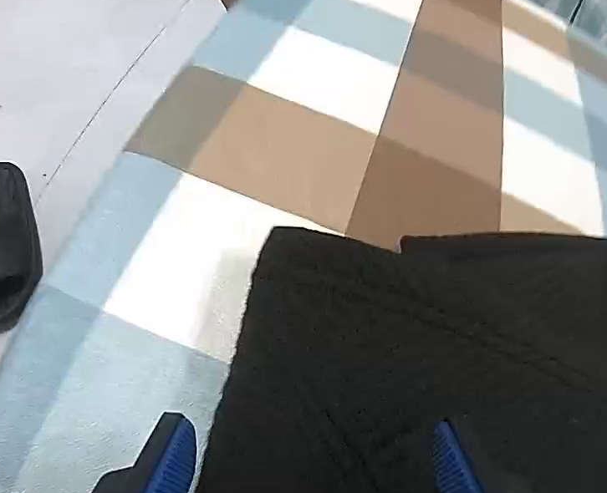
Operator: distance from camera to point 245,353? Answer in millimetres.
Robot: about 152 mm
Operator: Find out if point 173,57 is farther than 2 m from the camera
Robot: no
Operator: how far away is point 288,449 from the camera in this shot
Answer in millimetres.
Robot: about 131 mm
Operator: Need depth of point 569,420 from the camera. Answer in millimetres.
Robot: about 152 mm
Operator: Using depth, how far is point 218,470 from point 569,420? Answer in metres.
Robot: about 0.116 m
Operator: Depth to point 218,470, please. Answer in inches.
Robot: about 4.9 in
